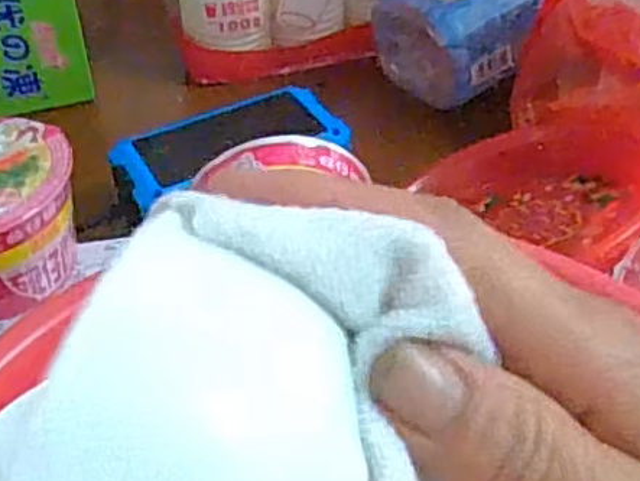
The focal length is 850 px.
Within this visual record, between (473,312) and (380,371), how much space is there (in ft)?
0.064

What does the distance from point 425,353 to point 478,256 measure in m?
0.023

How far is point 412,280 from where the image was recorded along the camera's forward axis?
0.150 meters

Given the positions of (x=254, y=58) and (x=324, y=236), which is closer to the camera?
(x=324, y=236)

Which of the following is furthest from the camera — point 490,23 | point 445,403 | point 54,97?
point 54,97

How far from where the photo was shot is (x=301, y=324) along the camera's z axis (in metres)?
0.150

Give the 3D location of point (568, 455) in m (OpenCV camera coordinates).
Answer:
(0.041, 0.035, 0.145)

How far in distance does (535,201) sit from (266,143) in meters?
0.162

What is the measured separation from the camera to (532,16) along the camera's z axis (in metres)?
0.579

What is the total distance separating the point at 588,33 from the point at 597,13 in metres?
0.015

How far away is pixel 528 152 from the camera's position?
1.700 feet

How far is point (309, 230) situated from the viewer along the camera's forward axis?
0.488 feet

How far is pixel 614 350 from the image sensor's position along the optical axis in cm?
15.4

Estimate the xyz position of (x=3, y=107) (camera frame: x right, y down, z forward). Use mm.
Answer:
(-238, -100, 620)

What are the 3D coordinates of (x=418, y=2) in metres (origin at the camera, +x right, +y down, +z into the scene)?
(0.066, -0.161, 0.576)

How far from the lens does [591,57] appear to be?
1.672 feet

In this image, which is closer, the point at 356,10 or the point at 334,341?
the point at 334,341

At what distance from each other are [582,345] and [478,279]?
2.1 cm

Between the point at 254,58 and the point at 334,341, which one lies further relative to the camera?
the point at 254,58

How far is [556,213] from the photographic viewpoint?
46.6 centimetres

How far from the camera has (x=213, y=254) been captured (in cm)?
14.5

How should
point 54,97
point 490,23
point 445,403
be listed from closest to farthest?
point 445,403
point 490,23
point 54,97

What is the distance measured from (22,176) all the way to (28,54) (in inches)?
9.17
